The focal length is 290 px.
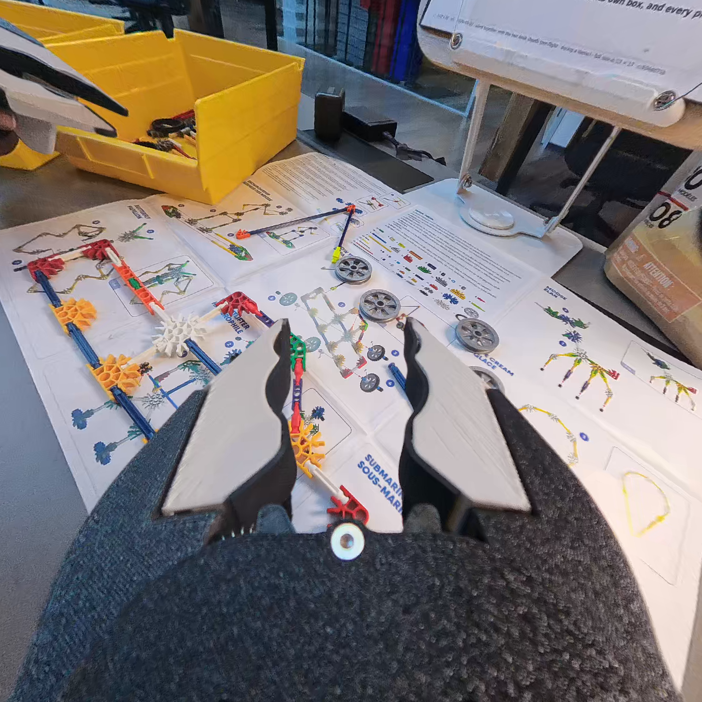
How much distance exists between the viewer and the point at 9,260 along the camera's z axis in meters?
0.259

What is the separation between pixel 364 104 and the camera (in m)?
3.151

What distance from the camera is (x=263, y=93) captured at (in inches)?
14.31

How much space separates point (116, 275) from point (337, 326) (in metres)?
0.204

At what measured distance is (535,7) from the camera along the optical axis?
26.1cm

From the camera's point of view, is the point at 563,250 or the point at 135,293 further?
the point at 563,250

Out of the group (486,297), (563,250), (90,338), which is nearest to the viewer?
(90,338)

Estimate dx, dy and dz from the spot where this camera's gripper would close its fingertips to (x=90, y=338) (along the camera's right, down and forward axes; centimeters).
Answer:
(-19.6, 0.5, 6.9)

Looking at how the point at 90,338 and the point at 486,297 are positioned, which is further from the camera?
the point at 486,297

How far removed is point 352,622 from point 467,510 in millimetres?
32

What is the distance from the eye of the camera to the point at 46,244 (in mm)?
277

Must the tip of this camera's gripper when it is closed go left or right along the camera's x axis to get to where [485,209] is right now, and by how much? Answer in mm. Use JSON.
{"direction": "right", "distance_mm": 190}

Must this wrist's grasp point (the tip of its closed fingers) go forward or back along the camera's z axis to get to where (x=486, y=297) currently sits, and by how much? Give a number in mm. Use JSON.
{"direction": "forward", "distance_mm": 158}

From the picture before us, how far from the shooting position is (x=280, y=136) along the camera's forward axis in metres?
0.447

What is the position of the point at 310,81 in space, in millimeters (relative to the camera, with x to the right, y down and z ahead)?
(-477, -3149, 3444)

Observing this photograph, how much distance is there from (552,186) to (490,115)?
167.4cm

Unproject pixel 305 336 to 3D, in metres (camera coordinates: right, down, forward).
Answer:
(-0.039, -0.013, 0.249)

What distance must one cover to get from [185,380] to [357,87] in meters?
4.699

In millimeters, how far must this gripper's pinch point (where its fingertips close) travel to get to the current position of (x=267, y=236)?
227

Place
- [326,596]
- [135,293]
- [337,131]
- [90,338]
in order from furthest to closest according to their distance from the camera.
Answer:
[337,131], [135,293], [90,338], [326,596]

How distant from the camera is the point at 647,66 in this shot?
22.9cm

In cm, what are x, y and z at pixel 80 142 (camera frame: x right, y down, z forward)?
(-28.7, -22.1, 31.2)

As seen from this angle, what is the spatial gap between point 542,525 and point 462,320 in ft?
0.754

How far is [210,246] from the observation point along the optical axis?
304 millimetres

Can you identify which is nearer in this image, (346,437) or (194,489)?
(194,489)

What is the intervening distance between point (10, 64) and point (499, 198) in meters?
0.551

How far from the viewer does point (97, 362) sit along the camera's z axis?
0.670ft
